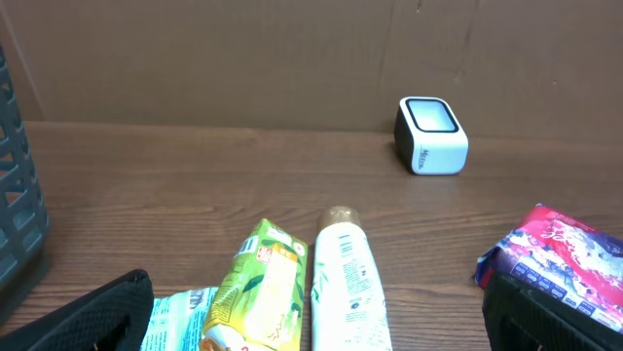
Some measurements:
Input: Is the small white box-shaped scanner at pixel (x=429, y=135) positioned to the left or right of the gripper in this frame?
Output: right
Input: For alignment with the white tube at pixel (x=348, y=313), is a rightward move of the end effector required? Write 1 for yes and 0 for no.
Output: 1
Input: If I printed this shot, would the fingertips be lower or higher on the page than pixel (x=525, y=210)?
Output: lower
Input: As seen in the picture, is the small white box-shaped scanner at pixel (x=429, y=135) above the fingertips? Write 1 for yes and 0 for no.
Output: 1
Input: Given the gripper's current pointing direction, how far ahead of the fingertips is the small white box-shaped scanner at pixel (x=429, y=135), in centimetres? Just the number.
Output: 38.8
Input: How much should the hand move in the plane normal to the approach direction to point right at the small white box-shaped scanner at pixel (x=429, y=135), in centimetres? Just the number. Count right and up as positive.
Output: 17.8, -8.3
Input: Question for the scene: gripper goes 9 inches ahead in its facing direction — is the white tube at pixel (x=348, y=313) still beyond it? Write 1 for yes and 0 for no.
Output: 0
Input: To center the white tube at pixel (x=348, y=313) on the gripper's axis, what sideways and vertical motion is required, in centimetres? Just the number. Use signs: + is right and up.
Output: 2.8, -12.4
